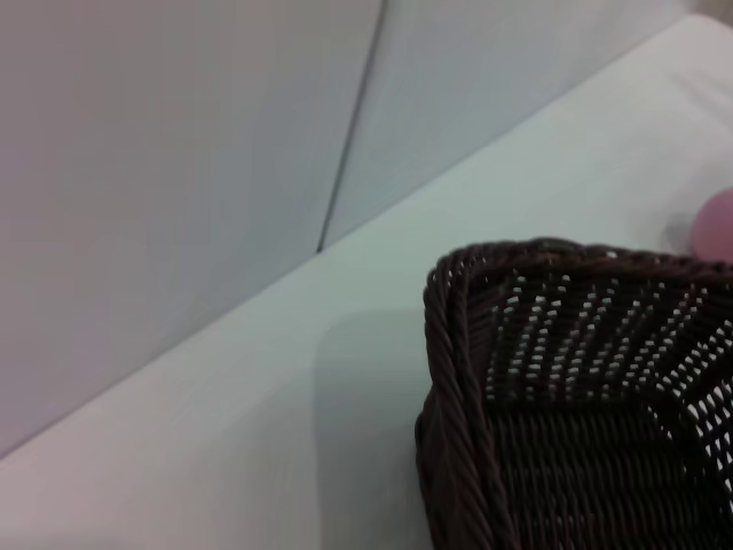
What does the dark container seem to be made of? Woven wicker or plastic rattan
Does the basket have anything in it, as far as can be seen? The part of the basket in view looks empty.
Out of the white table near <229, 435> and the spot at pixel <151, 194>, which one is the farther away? white table near <229, 435>
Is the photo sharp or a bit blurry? The photo is a bit blurry and soft, with little fine detail.
